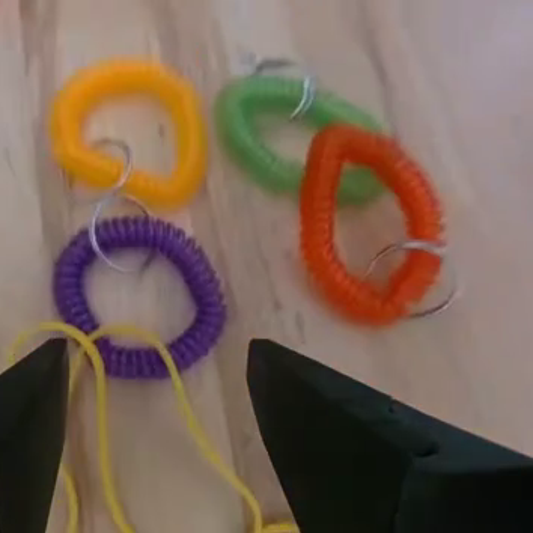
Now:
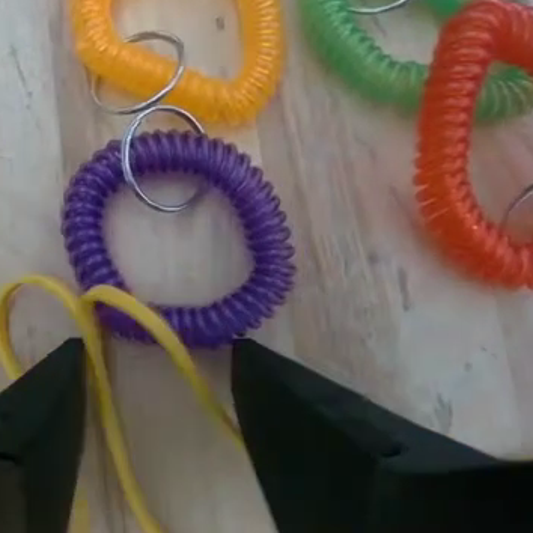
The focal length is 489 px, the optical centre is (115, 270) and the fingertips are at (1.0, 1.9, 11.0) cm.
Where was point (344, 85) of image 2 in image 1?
[251, 179]
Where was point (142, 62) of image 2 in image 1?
[102, 163]
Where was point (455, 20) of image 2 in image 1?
[319, 137]
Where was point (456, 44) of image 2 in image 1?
[320, 154]
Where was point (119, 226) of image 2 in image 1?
[93, 284]
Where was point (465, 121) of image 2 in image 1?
[330, 206]
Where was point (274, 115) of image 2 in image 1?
[201, 200]
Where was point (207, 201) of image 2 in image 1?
[155, 264]
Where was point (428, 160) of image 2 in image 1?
[308, 234]
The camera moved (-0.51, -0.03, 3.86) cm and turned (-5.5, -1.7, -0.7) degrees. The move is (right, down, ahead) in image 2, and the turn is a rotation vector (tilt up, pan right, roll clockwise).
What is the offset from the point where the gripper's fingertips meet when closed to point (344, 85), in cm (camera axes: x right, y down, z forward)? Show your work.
Match in image 1: (251, 179)
Lens distortion: small
With the camera's turn undone = (251, 179) rotated by (5.5, 1.7, 0.7) degrees = (272, 130)
Disparity in x = 272 - 344 = -72 px
Pixels from centre = 272 - 115 = 157 px
Depth = (focal length * move right - pixels from centre * move ahead) / disparity = (489 * (-0.51) - 157 * 3.86) / (-72) = (-249.39 - 606.02) / (-72) = -855.41 / (-72) = 11.9 cm
Right of the camera = (x - centre x) * depth / focal length = (344 - 115) * 11.9 / 489 = 5.6 cm
Down from the camera = (y - centre y) * depth / focal length = (85 - 270) * 11.9 / 489 = -4.5 cm
From the fingertips = (right, down, depth) - fingertips = (5.6, -4.5, 11.9) - (1.0, 1.9, 11.0) = (4.6, -6.4, 0.9) cm
Between the fingers? no
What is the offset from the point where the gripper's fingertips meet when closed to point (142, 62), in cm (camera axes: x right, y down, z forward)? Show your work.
Match in image 1: (102, 163)
Lens distortion: small
With the camera's turn undone = (102, 163) rotated by (5.5, 1.7, 0.7) degrees = (118, 113)
Disparity in y = 113 - 62 = 51 px
Pixels from centre = 113 - 270 = -157 px
Depth = (focal length * move down - pixels from centre * move ahead) / disparity = (489 * (-0.03) - (-157) * 3.86) / 51 = (-14.67 - (-606.02)) / 51 = 591.35 / 51 = 11.6 cm
Right of the camera = (x - centre x) * depth / focal length = (142 - 115) * 11.6 / 489 = 0.6 cm
Down from the camera = (y - centre y) * depth / focal length = (62 - 270) * 11.6 / 489 = -4.9 cm
From the fingertips = (right, down, depth) - fingertips = (0.6, -4.9, 11.6) - (1.0, 1.9, 11.0) = (-0.4, -6.8, 0.6) cm
Between the fingers? no
